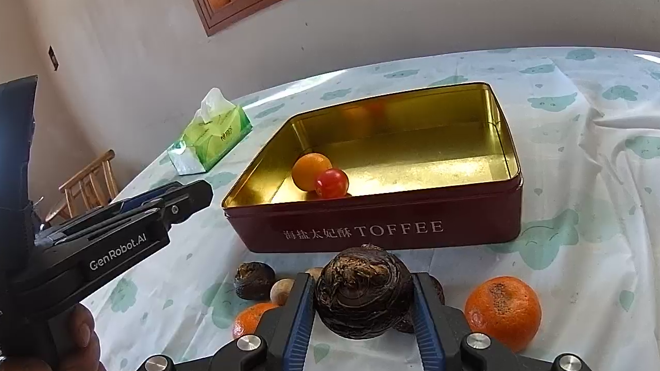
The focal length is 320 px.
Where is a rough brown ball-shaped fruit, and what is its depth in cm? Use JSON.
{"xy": [364, 286], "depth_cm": 10.7}
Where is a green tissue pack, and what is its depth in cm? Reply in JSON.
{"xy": [218, 124], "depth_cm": 47.8}
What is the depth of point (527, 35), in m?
0.554
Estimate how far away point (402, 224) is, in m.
0.211
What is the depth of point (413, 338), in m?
0.168
